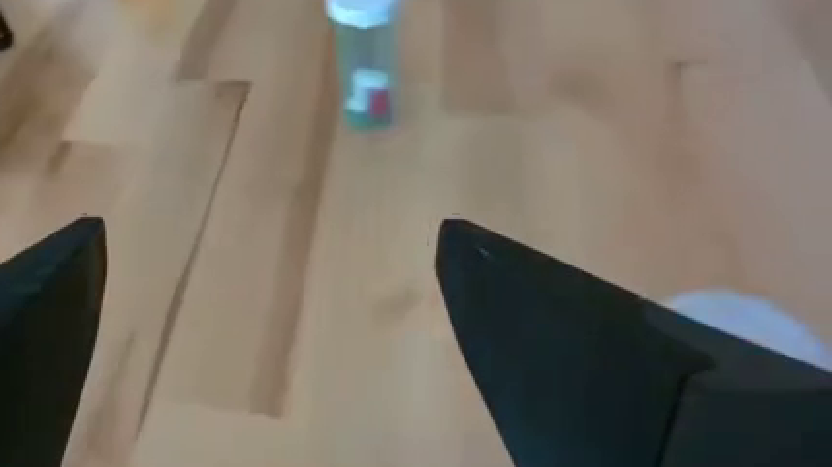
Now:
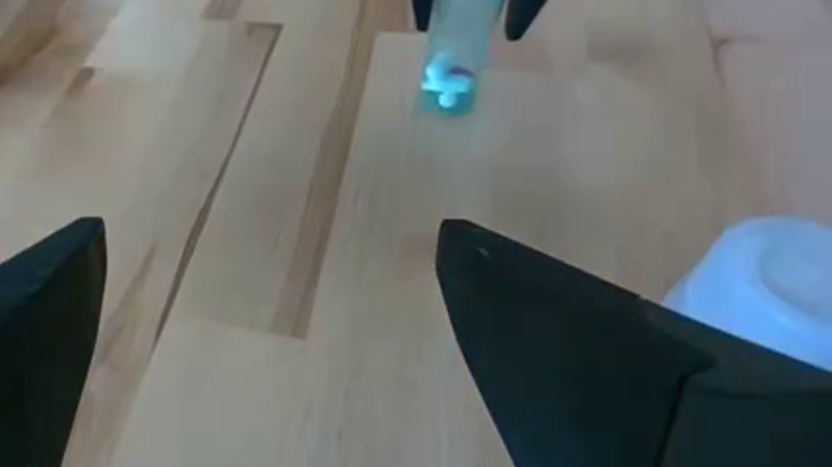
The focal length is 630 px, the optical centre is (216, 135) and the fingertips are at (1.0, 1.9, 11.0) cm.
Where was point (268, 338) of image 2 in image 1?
[248, 417]
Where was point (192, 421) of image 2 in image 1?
out of view
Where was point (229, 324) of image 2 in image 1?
[209, 406]
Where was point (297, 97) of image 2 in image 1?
[267, 159]
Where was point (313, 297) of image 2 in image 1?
[289, 370]
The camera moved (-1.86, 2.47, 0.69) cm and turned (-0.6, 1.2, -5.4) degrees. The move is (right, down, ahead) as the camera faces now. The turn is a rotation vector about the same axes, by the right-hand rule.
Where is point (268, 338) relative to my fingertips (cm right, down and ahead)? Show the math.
Same point in image 1: (248, 417)
Lens distortion: small
With the camera's turn undone = (248, 417) rotated by (0.6, -1.2, 5.4) degrees = (208, 410)
Disparity in y = 410 - 338 = 72 px
Pixels from centre = 410 - 135 = 275 px
Depth = (focal length * move down - pixels from centre * move ahead) / disparity = (630 * 2.47 - 275 * 0.69) / 72 = (1556.1 - 189.75) / 72 = 1366.35 / 72 = 19.0 cm
Right of the camera = (x - centre x) * depth / focal length = (268 - 216) * 19.0 / 630 = 1.6 cm
Down from the camera = (y - centre y) * depth / focal length = (338 - 135) * 19.0 / 630 = 6.1 cm
Offset = (right, down, depth) - fingertips = (1.6, 6.1, 19.0) - (1.0, 1.9, 11.0) = (0.6, 4.2, 8.0) cm
Would the fingertips close on that exact spot? no
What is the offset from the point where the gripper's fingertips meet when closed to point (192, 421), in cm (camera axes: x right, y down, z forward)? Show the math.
Same point in image 1: out of view, so can't triangulate
Depth: about 17.7 cm
Right of the camera = (x - centre x) * depth / focal length = (192 - 216) * 17.7 / 630 = -0.7 cm
Down from the camera = (y - centre y) * depth / focal length = (421 - 135) * 17.7 / 630 = 8.0 cm
Offset = (right, down, depth) - fingertips = (-0.7, 8.0, 17.7) - (1.0, 1.9, 11.0) = (-1.7, 6.1, 6.7) cm
Would the fingertips close on that exact spot? no
